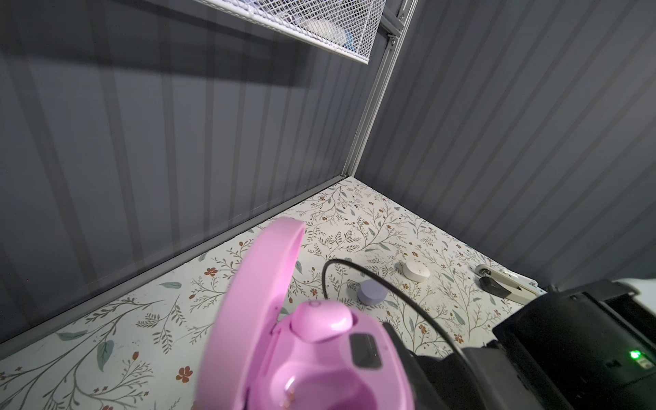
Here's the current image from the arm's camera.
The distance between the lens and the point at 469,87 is 25.8 inches.
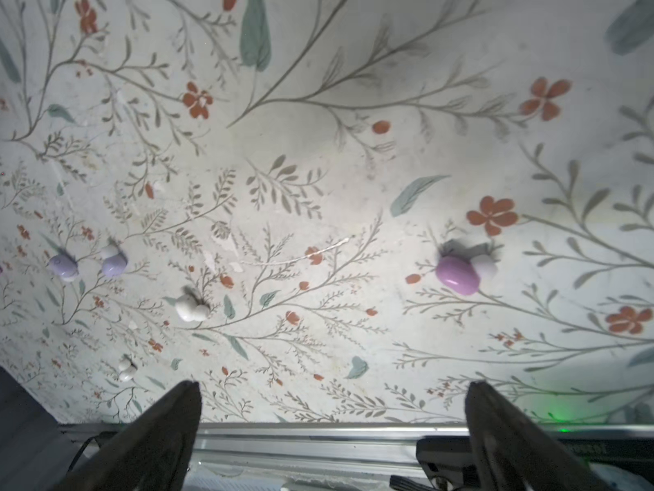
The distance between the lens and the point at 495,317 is 5.8 inches.
